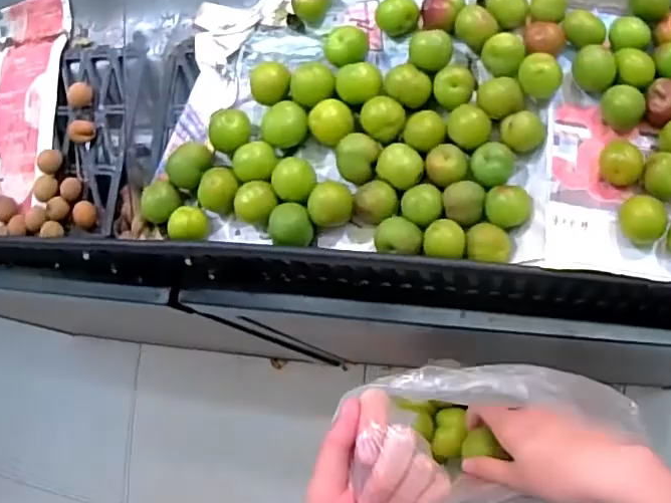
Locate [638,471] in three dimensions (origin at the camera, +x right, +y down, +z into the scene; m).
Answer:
(0.183, 0.136, 0.331)

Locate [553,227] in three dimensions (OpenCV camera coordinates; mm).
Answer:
(166, -20, 453)

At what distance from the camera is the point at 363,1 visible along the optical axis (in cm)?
54.9

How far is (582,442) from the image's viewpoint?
357mm

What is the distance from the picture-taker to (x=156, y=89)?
23.41 inches

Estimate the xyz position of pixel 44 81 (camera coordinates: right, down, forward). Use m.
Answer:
(-0.327, -0.188, 0.611)

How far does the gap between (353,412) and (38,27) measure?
596mm

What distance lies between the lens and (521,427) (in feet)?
1.292

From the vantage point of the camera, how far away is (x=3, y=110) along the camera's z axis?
622 millimetres

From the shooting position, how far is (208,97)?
0.558 meters

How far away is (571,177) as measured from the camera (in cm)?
46.4

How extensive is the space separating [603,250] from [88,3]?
23.55 inches

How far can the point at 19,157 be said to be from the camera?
0.615 meters

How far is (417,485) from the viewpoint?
28.9 cm
